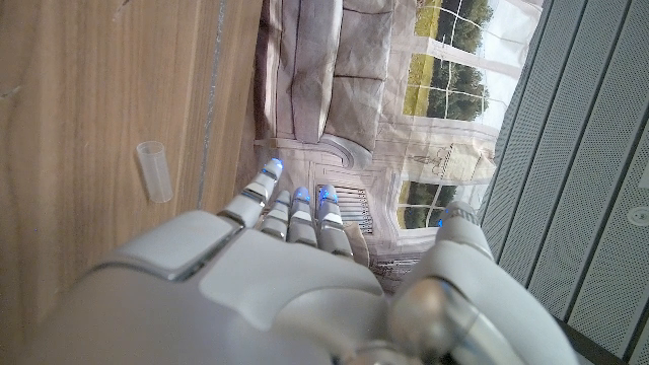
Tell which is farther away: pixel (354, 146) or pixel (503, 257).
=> pixel (503, 257)
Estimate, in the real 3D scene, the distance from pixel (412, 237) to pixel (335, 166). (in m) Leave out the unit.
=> 0.344
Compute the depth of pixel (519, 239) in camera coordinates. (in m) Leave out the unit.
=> 1.324
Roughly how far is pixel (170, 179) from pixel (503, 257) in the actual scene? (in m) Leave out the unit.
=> 1.727
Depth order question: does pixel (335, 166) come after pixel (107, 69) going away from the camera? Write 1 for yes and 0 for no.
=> 1
